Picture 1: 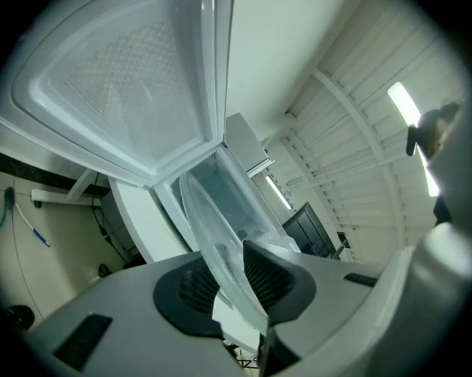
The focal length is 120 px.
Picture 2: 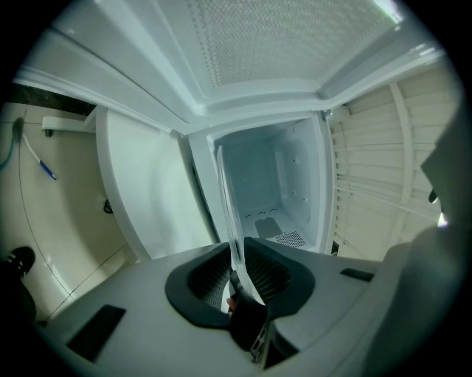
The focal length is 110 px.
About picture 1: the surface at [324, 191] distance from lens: 234.9 cm.
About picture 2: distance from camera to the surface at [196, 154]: 16.2 cm.
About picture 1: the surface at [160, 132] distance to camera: 17.4 cm.
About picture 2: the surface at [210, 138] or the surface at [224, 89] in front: The surface at [224, 89].
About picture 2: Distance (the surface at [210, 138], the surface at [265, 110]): 9.7 cm.
